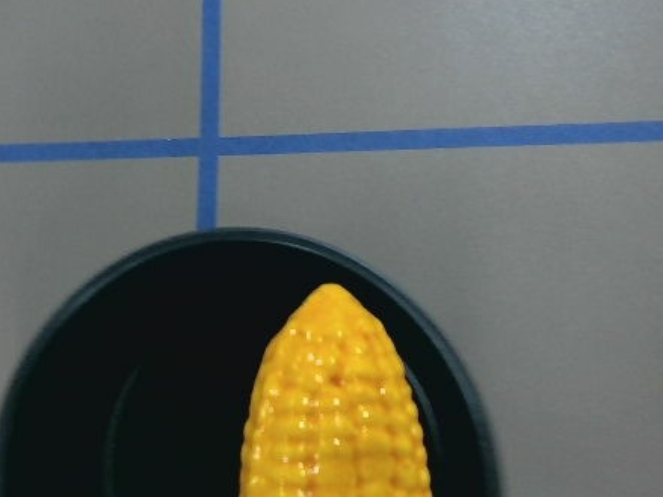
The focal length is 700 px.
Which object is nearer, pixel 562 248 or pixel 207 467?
pixel 207 467

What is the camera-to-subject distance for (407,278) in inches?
13.21

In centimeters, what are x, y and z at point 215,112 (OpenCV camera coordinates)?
(-6.1, -7.1, 35.9)

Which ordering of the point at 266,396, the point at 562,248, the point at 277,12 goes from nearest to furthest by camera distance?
the point at 266,396 → the point at 562,248 → the point at 277,12

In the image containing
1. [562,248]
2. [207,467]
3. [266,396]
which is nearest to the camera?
[266,396]

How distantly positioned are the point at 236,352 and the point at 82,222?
109mm

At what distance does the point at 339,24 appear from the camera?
36.6 cm

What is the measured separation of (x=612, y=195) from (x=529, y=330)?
76 millimetres

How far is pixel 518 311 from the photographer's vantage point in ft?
1.082

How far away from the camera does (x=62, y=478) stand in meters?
0.294

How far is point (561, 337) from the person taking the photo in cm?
32.6

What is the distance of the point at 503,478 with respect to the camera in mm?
316

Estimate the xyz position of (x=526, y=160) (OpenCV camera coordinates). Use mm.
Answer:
(94, -42, 344)

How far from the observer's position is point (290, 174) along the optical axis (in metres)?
0.350

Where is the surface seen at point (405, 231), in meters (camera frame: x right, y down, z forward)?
(0.035, -0.008, 0.340)

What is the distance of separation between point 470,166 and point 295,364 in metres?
0.204

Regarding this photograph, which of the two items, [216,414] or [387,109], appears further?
[387,109]

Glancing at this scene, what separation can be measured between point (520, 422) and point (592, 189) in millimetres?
114

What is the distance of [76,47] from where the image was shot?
372 millimetres

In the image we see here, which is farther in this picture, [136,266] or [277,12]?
[277,12]

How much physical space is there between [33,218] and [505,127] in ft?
0.799

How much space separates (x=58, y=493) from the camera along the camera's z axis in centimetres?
29.0

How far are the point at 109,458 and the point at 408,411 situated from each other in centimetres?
19.3
